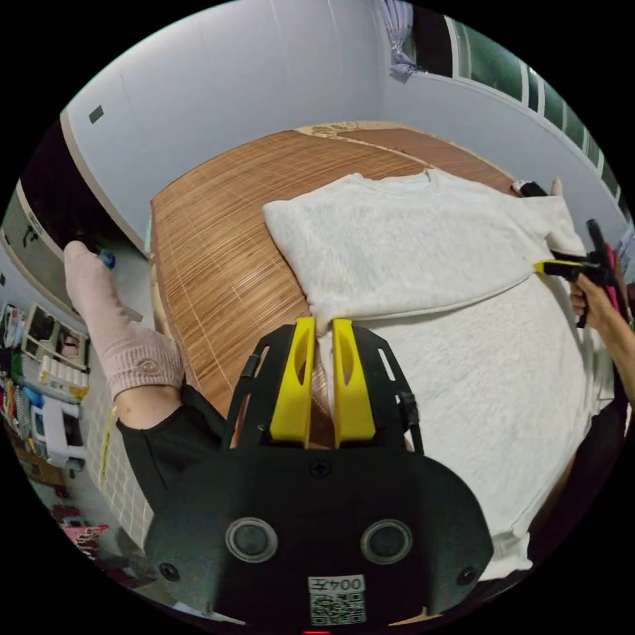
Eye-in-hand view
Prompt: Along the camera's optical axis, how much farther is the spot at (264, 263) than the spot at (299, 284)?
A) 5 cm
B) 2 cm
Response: A)

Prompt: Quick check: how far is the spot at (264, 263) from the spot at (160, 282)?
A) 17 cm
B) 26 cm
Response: B)

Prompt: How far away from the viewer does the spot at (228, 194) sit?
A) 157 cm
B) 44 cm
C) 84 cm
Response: B)

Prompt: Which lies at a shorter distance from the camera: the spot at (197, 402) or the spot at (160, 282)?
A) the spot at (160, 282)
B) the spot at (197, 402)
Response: B)

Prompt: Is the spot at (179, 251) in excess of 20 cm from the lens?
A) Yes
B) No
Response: A)

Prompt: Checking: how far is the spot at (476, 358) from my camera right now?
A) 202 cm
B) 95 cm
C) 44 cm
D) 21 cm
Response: D)

